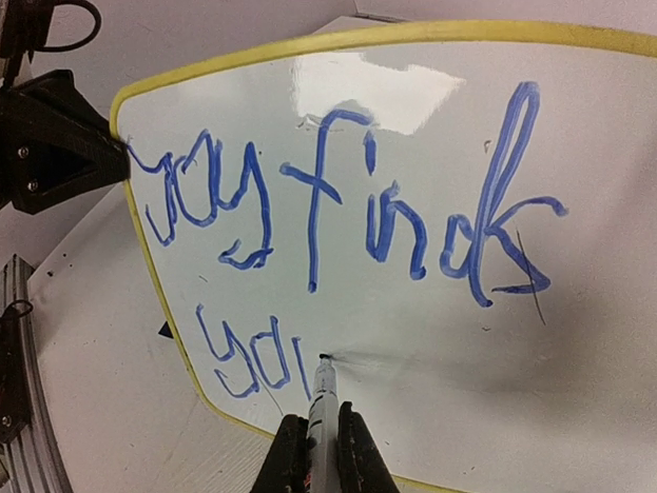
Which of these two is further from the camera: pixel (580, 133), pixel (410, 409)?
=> Pixel (410, 409)
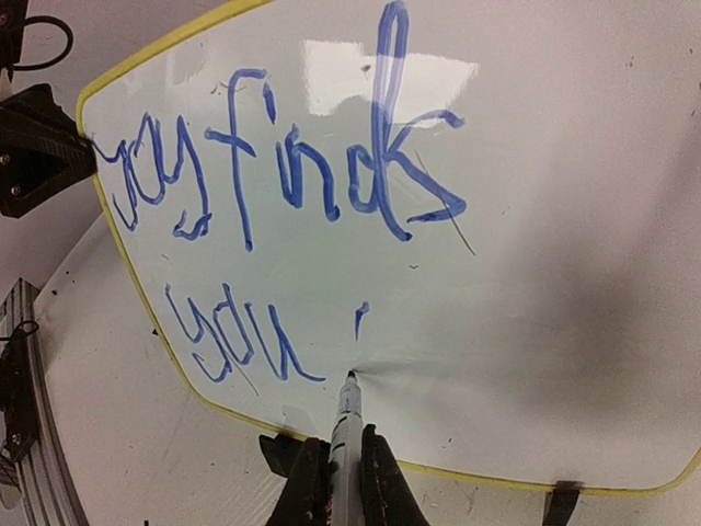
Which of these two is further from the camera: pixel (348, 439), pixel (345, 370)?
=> Pixel (345, 370)
